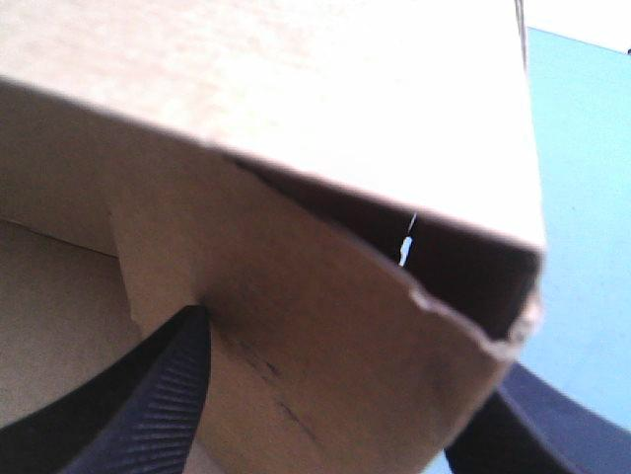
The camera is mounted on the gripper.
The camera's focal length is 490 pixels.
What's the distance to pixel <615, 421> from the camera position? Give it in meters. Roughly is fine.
About 0.23m
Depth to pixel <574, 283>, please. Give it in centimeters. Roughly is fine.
About 28cm
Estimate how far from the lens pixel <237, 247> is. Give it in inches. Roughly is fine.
About 4in
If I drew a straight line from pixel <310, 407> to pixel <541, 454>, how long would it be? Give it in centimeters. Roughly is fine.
About 6cm
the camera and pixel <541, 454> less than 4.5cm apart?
No
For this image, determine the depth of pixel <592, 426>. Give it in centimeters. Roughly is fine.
About 7cm
